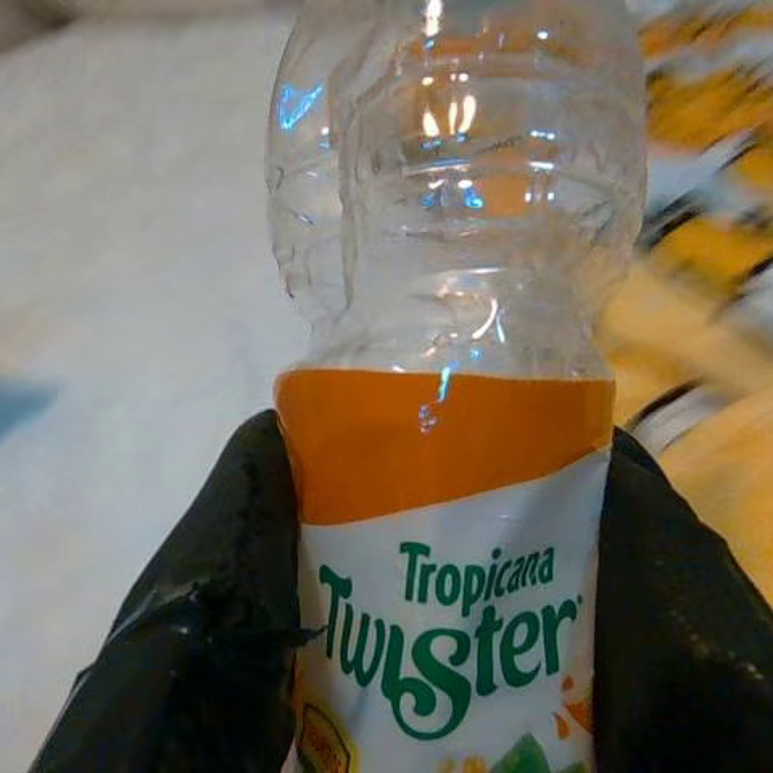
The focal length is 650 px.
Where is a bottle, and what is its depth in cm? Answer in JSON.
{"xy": [440, 390], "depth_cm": 6.5}
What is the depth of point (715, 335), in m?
0.303
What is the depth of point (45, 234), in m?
0.566
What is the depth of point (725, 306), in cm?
31.5
